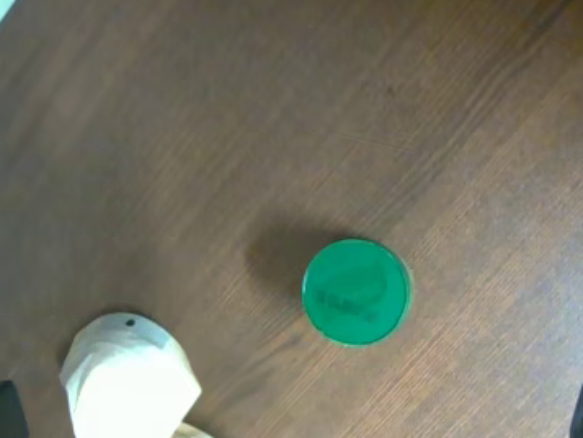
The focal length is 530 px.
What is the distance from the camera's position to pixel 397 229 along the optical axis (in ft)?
1.334

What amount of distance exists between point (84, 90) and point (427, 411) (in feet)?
1.333

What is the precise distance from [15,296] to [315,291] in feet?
1.041

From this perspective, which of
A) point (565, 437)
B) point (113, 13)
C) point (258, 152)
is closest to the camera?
point (565, 437)

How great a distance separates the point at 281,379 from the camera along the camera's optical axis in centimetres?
42.2

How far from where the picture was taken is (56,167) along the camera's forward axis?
496 millimetres

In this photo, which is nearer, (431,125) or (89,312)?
(431,125)

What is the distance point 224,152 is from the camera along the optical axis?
451mm

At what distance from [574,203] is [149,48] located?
37.6 cm

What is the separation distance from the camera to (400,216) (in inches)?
16.00

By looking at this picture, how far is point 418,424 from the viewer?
1.284 ft

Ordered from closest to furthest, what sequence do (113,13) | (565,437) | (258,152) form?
(565,437) < (258,152) < (113,13)

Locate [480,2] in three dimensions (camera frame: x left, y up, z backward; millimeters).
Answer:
(-147, 167, -403)

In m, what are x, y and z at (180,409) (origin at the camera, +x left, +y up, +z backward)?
(0.085, -0.146, -0.409)

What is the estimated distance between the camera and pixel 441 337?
1.285ft

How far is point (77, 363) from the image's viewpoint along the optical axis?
410 mm

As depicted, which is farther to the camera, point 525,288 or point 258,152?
point 258,152

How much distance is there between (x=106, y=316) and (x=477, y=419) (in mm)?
311

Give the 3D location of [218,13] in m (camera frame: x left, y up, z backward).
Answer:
(0.064, 0.180, -0.464)

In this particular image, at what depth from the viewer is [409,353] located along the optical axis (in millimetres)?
397

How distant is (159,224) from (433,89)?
254mm

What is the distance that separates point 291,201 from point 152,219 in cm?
12.6
